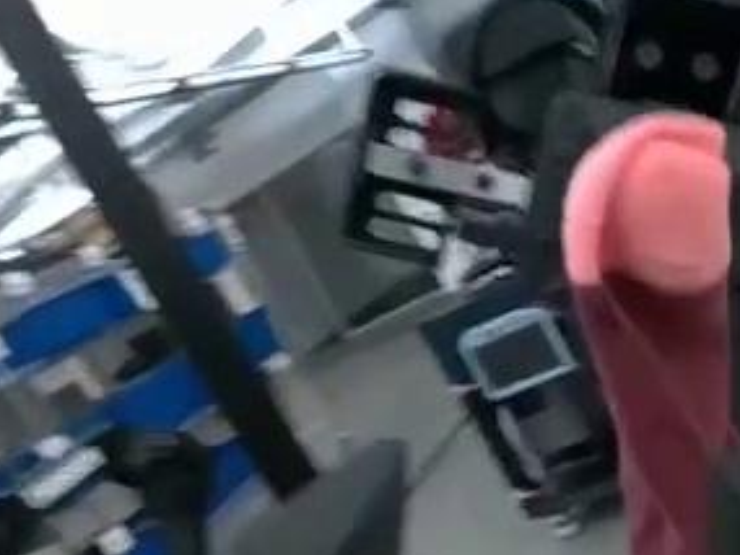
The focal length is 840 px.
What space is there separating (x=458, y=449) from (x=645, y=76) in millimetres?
4044

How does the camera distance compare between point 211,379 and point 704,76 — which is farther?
point 211,379

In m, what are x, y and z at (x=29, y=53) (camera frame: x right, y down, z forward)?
(-0.244, -0.162, 0.661)

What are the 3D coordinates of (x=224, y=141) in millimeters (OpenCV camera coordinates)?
(-847, -804, 5260)

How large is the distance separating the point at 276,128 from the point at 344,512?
17.472 ft

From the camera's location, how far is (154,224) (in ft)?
2.208

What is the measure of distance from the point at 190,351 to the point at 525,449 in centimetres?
227.1

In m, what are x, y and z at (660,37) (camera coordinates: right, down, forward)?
(0.093, -0.077, 0.265)

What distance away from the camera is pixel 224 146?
5.255 meters

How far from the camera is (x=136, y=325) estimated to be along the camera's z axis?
13.819 ft

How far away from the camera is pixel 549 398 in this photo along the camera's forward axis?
266.0 centimetres

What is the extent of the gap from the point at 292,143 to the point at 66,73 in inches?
184.47

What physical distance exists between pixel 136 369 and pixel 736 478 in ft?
13.939

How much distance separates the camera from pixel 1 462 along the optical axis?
3.725 meters

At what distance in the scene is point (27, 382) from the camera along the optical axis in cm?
384.4

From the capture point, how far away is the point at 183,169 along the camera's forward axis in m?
5.169

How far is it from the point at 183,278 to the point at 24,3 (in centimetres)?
22.6

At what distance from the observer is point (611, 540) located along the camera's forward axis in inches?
99.99

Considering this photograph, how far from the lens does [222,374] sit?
0.679m

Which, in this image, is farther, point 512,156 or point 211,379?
point 211,379
